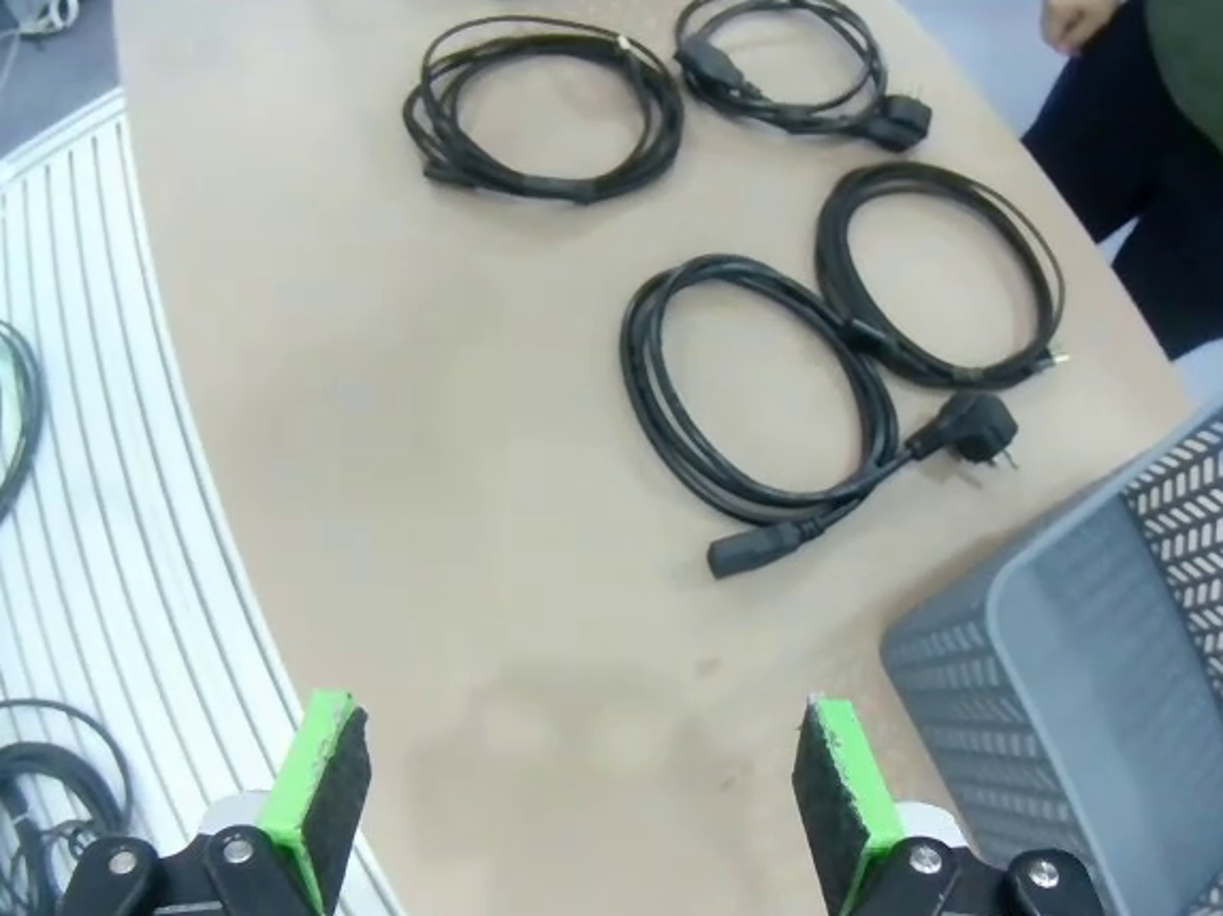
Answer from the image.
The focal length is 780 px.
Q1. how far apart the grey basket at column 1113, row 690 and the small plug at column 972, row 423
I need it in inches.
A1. 7.4 in.

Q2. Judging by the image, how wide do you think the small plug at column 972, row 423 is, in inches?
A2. 1.4 in.

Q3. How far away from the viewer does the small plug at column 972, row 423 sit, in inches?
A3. 15.7 in.

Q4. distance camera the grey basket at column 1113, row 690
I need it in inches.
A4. 15.7 in.

